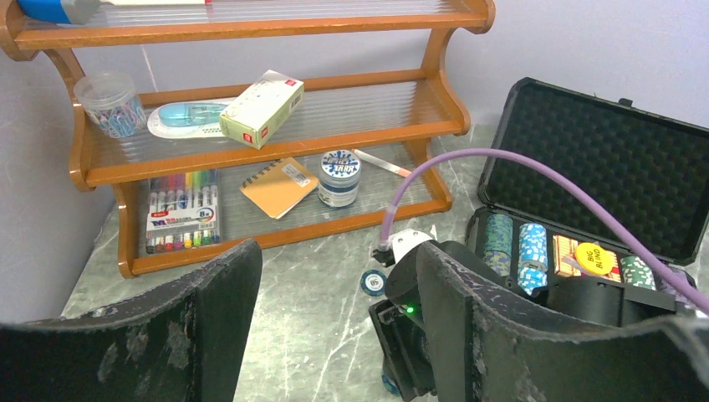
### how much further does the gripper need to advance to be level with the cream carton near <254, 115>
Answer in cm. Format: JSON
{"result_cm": 27.0}

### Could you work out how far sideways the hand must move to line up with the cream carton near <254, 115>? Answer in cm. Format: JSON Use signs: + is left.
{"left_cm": 11.5}

